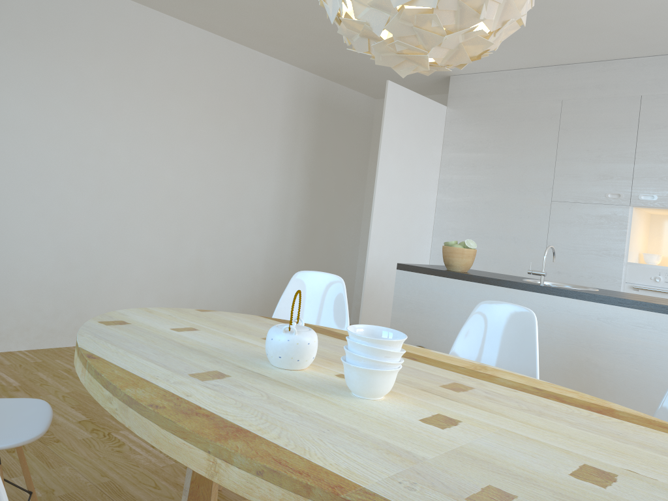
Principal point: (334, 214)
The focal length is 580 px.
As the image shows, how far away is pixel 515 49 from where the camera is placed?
4.61m

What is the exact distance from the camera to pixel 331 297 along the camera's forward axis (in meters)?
2.81

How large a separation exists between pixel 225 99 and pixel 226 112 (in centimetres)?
12

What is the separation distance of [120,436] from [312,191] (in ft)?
12.2

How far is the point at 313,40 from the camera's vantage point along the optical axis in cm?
498

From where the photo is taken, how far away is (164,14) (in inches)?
187

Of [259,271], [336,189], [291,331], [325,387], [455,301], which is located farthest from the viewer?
[336,189]

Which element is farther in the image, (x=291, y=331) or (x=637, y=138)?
(x=637, y=138)

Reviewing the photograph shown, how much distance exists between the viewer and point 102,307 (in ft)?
14.8

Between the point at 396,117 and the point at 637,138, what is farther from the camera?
the point at 396,117

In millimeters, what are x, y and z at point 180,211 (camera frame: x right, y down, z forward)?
(-1327, -26, 4986)

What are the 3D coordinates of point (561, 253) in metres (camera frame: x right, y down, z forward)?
(1.86, 0.32, 4.71)

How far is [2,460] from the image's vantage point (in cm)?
241

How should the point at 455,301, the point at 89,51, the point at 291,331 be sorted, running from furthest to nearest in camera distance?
the point at 89,51 → the point at 455,301 → the point at 291,331

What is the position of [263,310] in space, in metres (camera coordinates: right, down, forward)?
(-0.70, 0.97, 5.80)

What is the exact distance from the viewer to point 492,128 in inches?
205

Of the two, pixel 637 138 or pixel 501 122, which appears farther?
pixel 501 122

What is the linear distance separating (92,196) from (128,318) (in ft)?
8.75

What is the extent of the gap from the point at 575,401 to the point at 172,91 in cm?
413

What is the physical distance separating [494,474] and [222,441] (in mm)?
486

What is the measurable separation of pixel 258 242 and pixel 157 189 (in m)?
1.23

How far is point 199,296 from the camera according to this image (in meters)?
5.21

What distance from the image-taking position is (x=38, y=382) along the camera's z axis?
3447 millimetres
